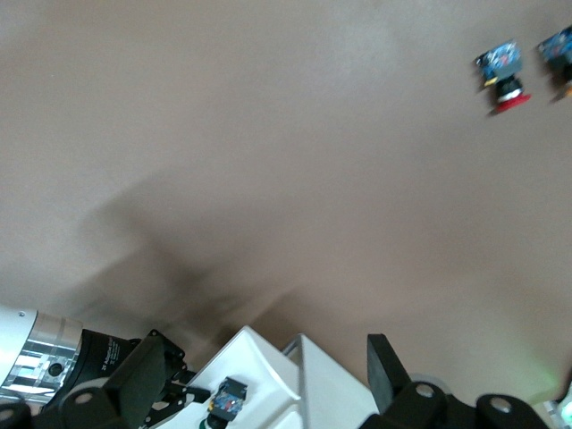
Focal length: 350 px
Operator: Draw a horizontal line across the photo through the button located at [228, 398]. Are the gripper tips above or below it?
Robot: Above
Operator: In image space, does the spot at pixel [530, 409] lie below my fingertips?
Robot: Yes
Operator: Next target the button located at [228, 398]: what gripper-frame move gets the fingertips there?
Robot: Left: 6.4 centimeters; down: 20.6 centimeters; forward: 25.6 centimeters
